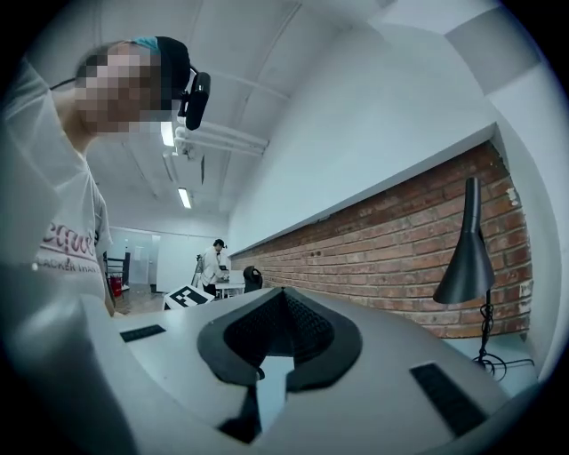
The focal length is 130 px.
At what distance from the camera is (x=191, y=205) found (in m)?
4.501

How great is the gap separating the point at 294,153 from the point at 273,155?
24.15 inches

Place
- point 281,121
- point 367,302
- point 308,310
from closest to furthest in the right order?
point 308,310
point 367,302
point 281,121

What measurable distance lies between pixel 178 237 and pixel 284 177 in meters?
5.167

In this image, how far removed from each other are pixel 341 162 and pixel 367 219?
0.347m

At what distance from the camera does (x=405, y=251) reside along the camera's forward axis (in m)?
0.462

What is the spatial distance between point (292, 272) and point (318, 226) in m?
0.540

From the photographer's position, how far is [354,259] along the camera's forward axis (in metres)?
0.693

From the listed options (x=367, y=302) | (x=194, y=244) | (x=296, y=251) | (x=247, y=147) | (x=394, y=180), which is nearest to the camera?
(x=394, y=180)

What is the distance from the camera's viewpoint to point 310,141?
97.3 cm

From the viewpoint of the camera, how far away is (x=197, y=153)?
2275 mm

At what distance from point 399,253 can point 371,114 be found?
2.283ft

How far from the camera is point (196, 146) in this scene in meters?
2.091

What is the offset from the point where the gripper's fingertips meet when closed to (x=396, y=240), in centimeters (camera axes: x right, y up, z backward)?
(51.2, -1.6, -39.9)

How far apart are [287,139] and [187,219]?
514.2 centimetres

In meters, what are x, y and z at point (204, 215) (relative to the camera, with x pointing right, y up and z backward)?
(-3.292, 0.395, -5.074)

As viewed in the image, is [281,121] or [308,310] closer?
[308,310]

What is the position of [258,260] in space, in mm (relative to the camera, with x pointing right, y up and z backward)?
(-434, -582, -2130)

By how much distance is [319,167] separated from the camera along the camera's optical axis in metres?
0.853

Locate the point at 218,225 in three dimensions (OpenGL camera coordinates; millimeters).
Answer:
(-2786, -8, -5300)

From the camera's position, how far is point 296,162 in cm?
114.0

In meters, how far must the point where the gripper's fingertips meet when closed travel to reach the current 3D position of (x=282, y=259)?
1.368

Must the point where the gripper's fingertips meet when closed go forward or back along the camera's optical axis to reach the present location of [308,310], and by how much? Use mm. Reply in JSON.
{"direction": "back", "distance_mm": 31}

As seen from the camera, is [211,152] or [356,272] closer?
[356,272]

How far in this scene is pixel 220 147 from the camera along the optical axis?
1975 millimetres

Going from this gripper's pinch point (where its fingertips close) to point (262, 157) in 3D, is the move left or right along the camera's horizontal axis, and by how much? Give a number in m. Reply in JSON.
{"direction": "left", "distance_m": 0.373}

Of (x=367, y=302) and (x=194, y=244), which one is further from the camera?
(x=194, y=244)
